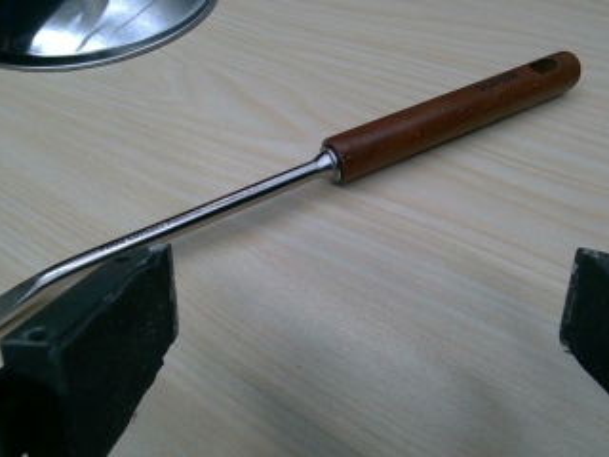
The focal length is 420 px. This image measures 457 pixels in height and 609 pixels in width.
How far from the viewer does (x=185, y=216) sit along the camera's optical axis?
140 millimetres

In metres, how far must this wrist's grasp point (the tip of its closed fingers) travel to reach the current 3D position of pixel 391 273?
0.03

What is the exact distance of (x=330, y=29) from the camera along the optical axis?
0.749 feet

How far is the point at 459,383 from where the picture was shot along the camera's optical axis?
0.11 m

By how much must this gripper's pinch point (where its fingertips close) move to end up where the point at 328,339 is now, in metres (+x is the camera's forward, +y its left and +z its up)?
(0.012, 0.008, -0.027)

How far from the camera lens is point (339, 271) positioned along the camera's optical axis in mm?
138

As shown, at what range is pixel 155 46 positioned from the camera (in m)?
0.22

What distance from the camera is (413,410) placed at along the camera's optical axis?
111mm

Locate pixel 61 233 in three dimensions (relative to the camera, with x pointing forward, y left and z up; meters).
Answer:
(0.154, 0.088, -0.002)

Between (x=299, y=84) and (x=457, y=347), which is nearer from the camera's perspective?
(x=457, y=347)

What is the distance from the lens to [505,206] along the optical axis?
0.15 meters

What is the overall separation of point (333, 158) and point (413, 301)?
2.26 inches

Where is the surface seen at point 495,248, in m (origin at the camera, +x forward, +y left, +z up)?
(0.140, -0.066, -0.007)

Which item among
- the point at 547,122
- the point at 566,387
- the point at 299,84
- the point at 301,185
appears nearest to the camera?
the point at 566,387

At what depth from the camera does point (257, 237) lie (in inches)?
5.83

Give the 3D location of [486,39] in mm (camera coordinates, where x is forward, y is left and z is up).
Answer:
(216, -98, 102)

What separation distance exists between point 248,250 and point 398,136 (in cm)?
7.0

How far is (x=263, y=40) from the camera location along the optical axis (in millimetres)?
224

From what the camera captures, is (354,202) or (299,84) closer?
(354,202)

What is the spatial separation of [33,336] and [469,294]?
116mm

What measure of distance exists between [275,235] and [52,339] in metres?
0.10

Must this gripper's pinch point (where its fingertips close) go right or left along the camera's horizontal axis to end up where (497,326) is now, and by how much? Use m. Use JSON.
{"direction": "right", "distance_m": 0.044}

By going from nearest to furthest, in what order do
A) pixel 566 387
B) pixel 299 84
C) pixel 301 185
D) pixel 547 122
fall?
pixel 566 387
pixel 301 185
pixel 547 122
pixel 299 84

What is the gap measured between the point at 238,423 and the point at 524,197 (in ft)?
0.41

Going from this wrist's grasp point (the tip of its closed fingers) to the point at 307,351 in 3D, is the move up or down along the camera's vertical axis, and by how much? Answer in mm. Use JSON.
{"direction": "down", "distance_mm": 30}

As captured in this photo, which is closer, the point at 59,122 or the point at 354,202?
the point at 354,202

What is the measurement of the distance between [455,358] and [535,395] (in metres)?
0.02
